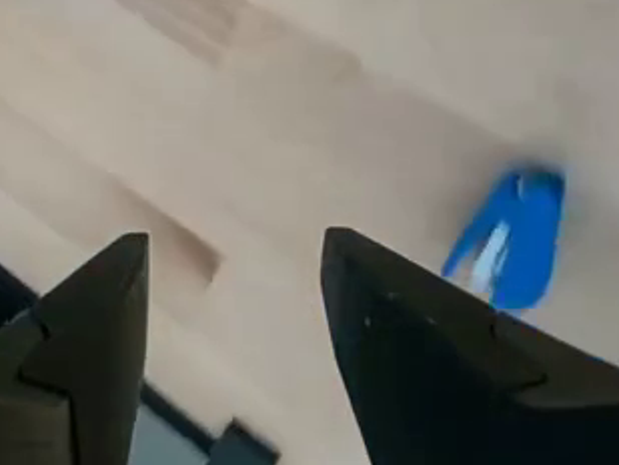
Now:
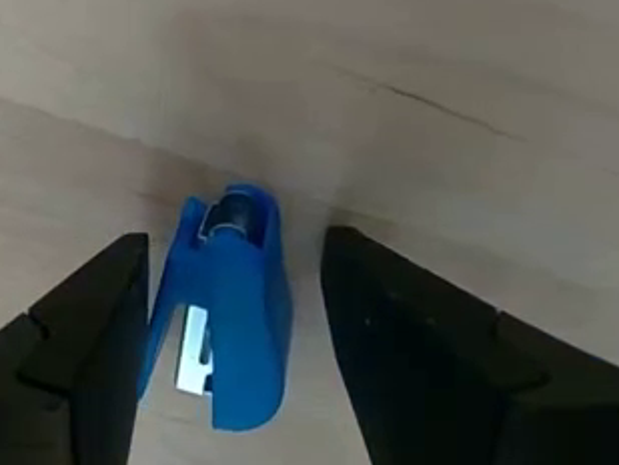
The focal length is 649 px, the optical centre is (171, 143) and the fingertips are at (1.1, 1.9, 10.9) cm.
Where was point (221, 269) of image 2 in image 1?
[527, 211]
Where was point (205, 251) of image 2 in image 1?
[520, 201]
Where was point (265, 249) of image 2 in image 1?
[561, 199]
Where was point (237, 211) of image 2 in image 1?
[545, 182]
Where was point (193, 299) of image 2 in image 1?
[502, 221]
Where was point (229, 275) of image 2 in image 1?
[531, 215]
